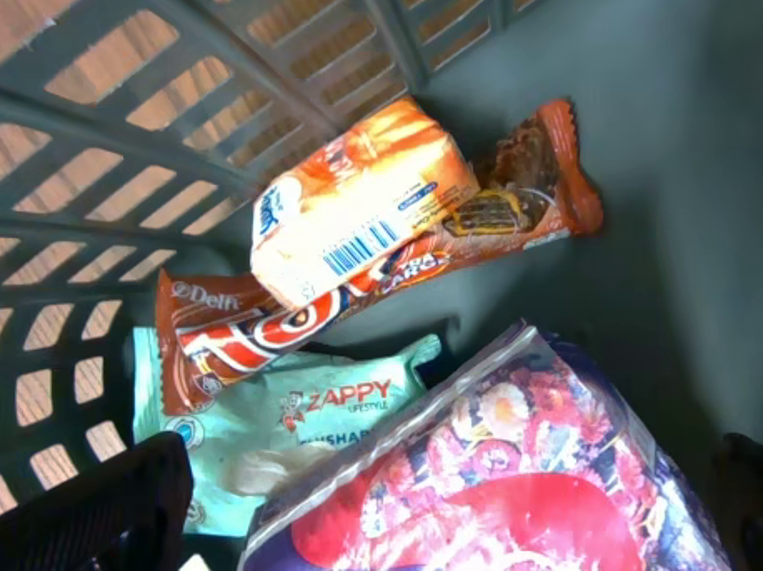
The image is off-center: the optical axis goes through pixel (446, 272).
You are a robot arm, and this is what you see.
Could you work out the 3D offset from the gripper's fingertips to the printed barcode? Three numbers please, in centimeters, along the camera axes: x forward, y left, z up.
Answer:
(7.9, 2.3, 4.4)
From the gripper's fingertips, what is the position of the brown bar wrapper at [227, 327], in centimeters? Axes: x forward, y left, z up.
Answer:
(8.7, 7.3, 1.5)
